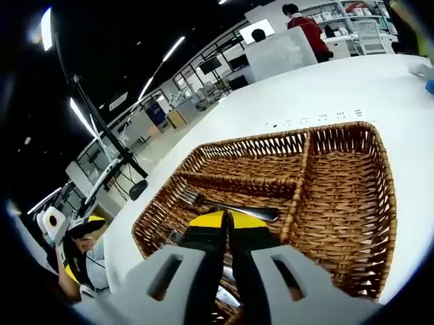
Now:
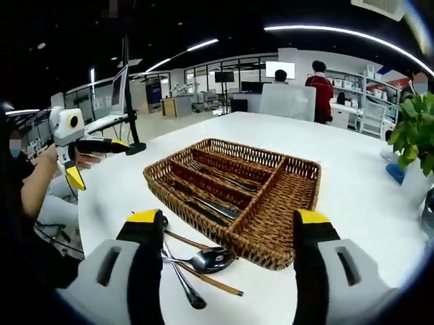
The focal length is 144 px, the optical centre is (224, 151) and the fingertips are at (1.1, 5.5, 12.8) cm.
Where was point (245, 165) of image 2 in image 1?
[251, 172]
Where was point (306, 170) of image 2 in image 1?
[352, 139]
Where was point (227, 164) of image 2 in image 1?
[224, 183]
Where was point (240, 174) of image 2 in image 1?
[247, 192]
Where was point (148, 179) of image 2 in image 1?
[137, 240]
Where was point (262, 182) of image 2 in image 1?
[285, 197]
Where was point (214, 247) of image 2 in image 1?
out of view
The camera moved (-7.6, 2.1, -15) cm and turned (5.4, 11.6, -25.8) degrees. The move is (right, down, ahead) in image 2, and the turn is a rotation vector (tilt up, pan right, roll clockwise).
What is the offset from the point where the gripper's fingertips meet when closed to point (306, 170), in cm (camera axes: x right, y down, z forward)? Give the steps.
Same point in image 1: (352, 139)
Lens distortion: too large to triangulate
Estimated depth ≈ 31.5 cm
Right of the camera ≈ 20.4 cm
Down from the camera ≈ 4.9 cm
From the fingertips = (right, down, depth) − fingertips = (20.4, 4.9, 31.5) − (1.1, 5.5, 12.8) = (19.3, -0.6, 18.7) cm
If I closed now, would that point be between the fingertips? no
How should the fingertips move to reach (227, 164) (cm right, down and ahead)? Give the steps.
Same point in image 1: (224, 183)
Lens distortion: small
Without the rotation = (224, 183) rotated by (-5.4, -11.6, 25.8) degrees = (177, 188)
Shift in x = 177 − 227 = -50 px
Pixels from centre = 177 − 224 = -47 px
Depth = (focal length × move right − pixels from centre × move ahead) / shift = (144 × (-7.6) − (-47) × (-15)) / (-50) = (-1094.4 − 705) / (-50) = -1799.4 / (-50) = 36.0 cm
Right of the camera = (x − centre x) × depth / focal length = (227 − 224) × 36.0 / 144 = 0.8 cm
Down from the camera = (y − centre y) × depth / focal length = (164 − 151) × 36.0 / 144 = 3.2 cm
From the fingertips = (right, down, depth) − fingertips = (0.8, 3.2, 36.0) − (1.1, 5.5, 12.8) = (-0.3, -2.3, 23.2) cm
If I closed now, would that point be between the fingertips? no
